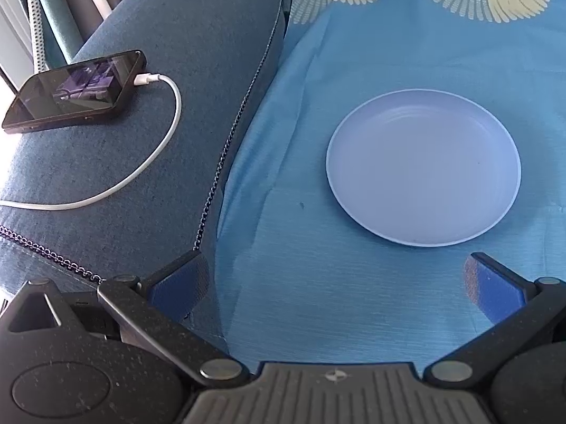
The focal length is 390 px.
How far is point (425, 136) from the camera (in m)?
0.412
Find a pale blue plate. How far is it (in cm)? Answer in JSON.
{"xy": [423, 165], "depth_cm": 39.2}
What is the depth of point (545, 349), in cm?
6.1
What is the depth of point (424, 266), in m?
0.333
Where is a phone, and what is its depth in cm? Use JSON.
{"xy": [76, 90], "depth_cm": 28.0}
